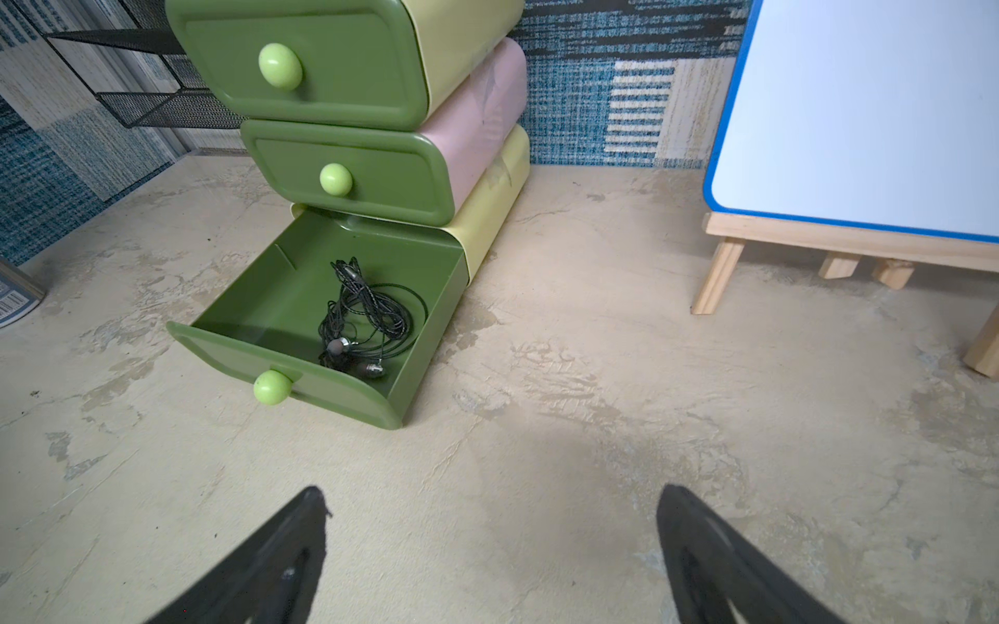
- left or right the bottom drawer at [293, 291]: left
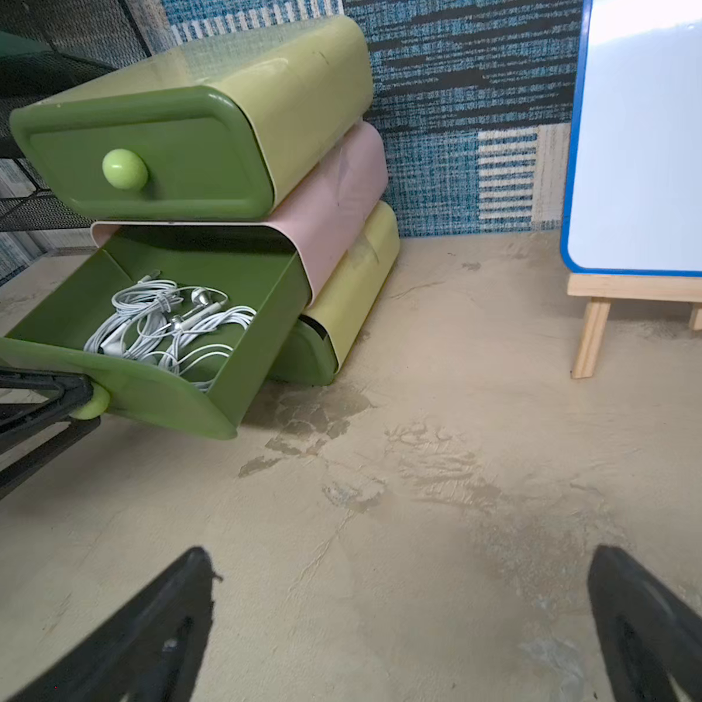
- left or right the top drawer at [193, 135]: left
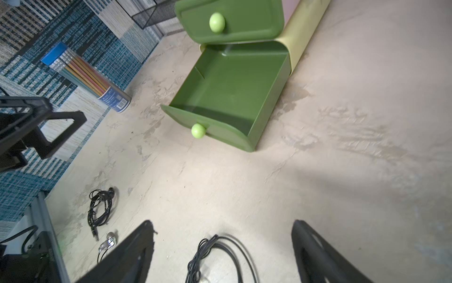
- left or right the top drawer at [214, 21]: left
